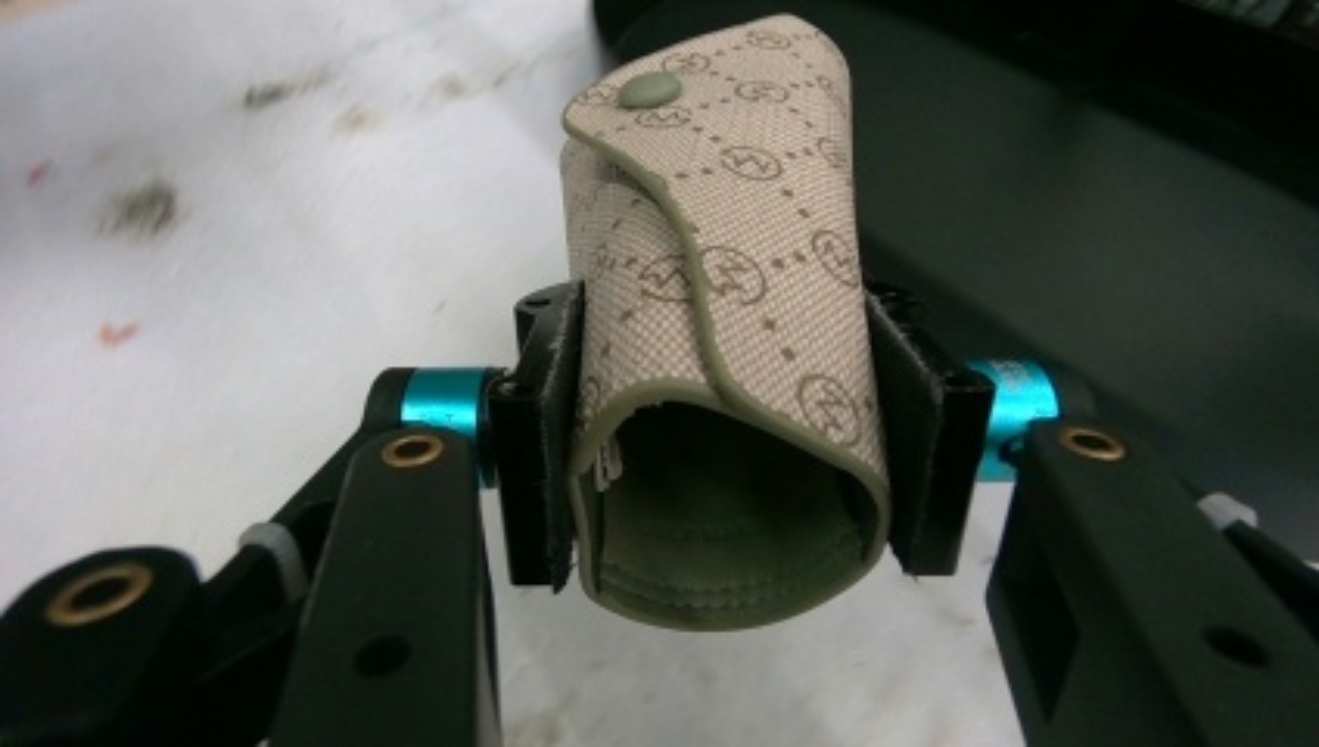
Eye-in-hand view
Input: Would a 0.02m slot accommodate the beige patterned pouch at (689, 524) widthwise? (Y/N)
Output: N
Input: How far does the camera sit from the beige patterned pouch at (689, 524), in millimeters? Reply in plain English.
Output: Along the camera's viewing axis, the beige patterned pouch at (689, 524) is 102mm out.
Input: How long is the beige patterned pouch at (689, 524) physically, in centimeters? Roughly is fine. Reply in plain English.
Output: Along its longest axis, the beige patterned pouch at (689, 524) measures 10cm.
